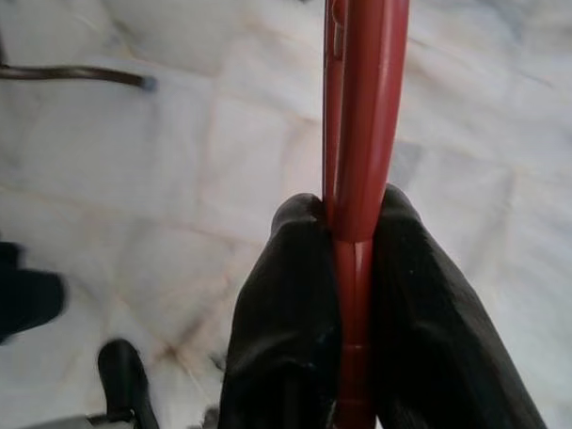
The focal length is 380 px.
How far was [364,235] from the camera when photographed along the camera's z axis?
0.224 feet

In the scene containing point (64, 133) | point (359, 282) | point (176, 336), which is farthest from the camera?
point (64, 133)

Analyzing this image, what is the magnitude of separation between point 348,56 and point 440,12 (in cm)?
87.8

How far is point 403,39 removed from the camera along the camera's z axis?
0.199 feet

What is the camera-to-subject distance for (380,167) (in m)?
0.065

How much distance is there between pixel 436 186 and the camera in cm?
75.5

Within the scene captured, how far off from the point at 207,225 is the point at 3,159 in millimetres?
485

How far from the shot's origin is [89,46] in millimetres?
785

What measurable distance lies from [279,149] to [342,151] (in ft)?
2.182

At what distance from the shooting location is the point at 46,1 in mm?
789

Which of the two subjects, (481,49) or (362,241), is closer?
(362,241)

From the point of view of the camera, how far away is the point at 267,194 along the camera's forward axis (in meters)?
0.701

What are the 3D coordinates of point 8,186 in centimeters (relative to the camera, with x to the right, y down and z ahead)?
(-57.4, -5.8, 77.6)

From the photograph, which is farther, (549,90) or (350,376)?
(549,90)

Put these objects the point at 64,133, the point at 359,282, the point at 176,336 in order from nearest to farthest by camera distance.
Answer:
the point at 359,282 < the point at 176,336 < the point at 64,133

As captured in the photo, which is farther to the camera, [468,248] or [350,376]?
[468,248]

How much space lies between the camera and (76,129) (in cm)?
77.9

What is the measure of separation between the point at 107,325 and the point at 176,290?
0.424ft

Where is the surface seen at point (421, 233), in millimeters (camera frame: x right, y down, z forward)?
(24, 3, 68)

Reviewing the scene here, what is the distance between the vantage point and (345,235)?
0.225 feet

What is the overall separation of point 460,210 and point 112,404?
684mm

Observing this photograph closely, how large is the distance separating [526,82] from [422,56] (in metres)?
0.221

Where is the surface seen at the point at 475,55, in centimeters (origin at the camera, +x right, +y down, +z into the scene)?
(39.1, -32.7, 78.0)
